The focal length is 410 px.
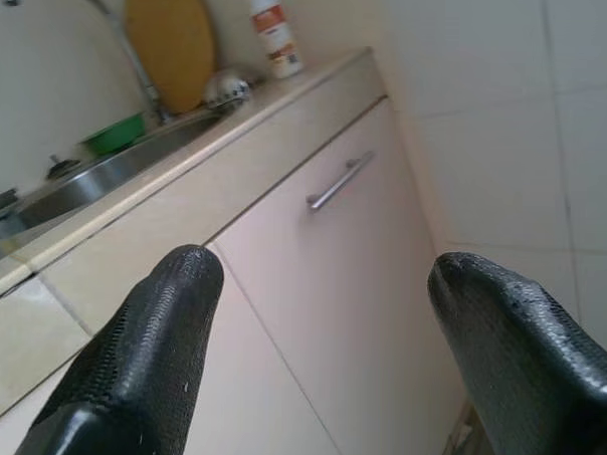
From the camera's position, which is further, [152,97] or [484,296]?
[152,97]

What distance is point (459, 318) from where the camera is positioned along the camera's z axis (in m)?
0.087

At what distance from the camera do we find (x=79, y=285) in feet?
1.121

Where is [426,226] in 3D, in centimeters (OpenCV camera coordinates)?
(23.1, -0.2, 77.2)

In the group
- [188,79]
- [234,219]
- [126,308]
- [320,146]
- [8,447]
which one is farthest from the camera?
[188,79]

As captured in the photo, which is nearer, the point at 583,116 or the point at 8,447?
the point at 8,447

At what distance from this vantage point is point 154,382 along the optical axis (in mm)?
60

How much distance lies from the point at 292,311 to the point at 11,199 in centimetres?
61.4

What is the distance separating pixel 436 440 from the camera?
2.810 ft

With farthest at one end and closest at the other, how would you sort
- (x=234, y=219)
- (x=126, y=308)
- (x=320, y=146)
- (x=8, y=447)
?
(x=320, y=146) > (x=234, y=219) > (x=8, y=447) > (x=126, y=308)

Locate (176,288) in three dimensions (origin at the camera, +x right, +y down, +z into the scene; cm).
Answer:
(-2.4, 1.2, 7.7)

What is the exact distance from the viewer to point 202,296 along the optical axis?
0.086m

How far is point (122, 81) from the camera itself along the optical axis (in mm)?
934

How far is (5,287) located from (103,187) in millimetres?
550

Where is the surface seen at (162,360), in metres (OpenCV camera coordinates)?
(-0.022, 0.020, 0.063)

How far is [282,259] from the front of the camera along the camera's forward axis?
0.516 meters

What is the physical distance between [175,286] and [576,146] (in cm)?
59.7

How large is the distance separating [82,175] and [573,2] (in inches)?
32.21

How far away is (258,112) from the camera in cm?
48.5

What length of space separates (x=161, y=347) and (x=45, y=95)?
0.964m

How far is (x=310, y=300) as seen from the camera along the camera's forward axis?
554 millimetres

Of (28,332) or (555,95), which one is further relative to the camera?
(555,95)

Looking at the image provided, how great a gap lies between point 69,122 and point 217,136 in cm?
58.1
